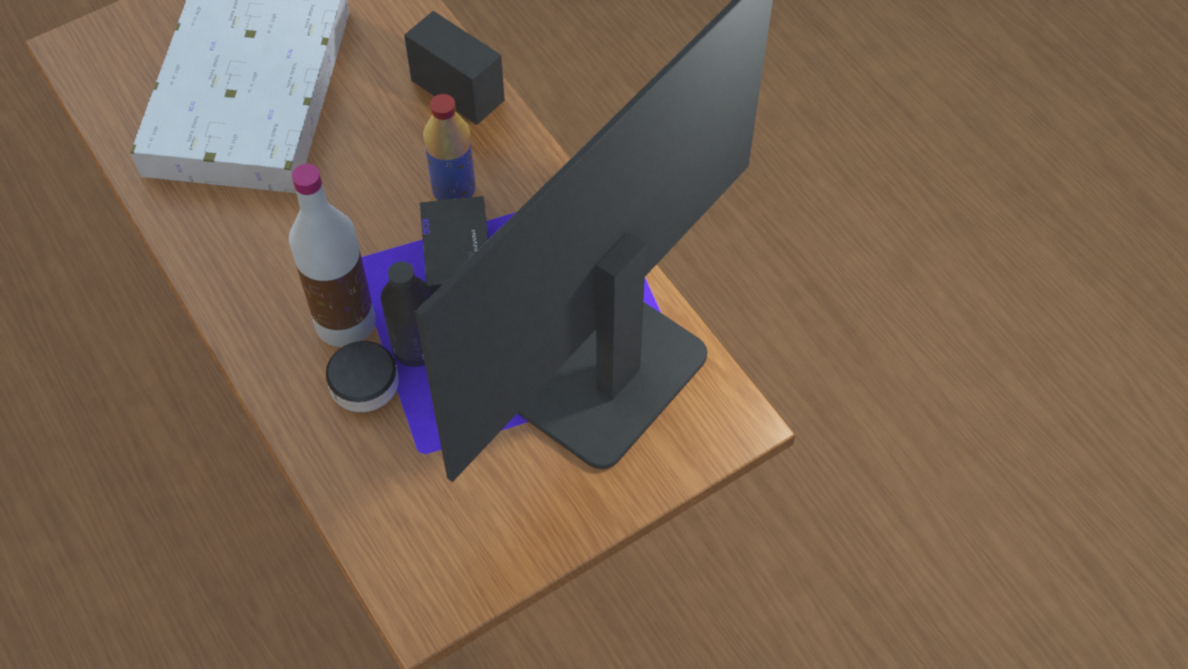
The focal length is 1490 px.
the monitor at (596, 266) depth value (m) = 1.58
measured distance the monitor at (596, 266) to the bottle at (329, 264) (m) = 0.33
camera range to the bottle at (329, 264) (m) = 1.70
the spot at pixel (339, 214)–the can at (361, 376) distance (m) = 0.21
